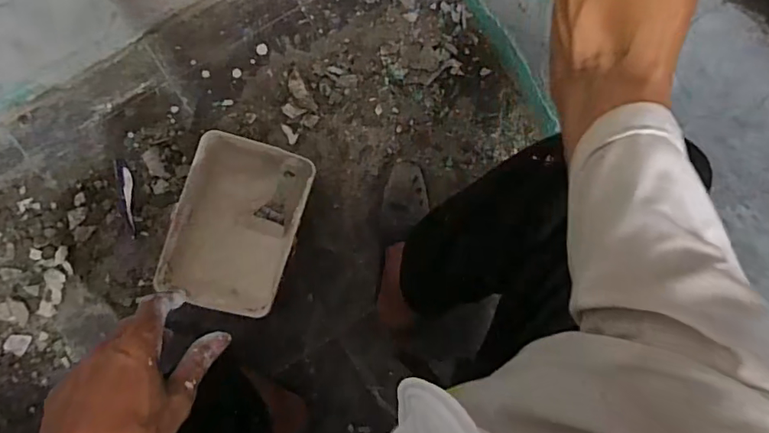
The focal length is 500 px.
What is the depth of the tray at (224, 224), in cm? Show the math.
Edge pixels: (260, 142), (207, 308)
Real size ≈ 26.6 cm
Size in the image = √((260 - 207)² + (308 - 142)²) = 174 px
Depth = focal length · real size / size in the image = 500 · 26.6 / 174 = 76.4 cm
